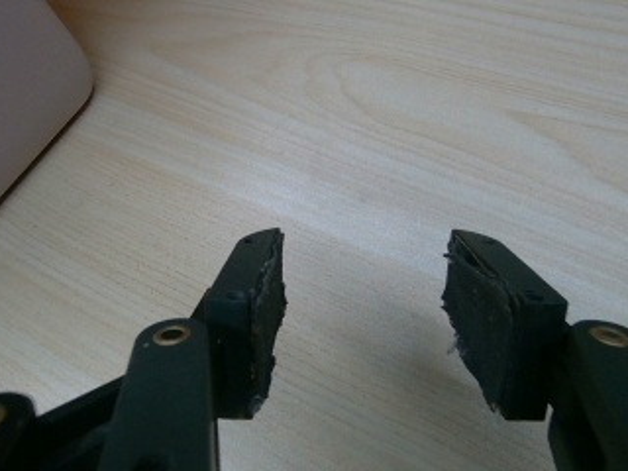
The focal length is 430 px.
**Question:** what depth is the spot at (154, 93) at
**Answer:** 7.2 inches

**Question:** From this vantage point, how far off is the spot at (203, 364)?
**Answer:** 2.5 inches

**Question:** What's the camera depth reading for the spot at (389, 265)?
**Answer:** 5.3 inches

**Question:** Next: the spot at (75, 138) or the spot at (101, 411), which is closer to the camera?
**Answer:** the spot at (101, 411)

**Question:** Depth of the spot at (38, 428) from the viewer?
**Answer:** 2.3 inches

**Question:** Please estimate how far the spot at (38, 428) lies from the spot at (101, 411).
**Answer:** 0.3 inches

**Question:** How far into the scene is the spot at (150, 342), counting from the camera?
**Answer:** 2.6 inches

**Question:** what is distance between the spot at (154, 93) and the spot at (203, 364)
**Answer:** 6.0 inches

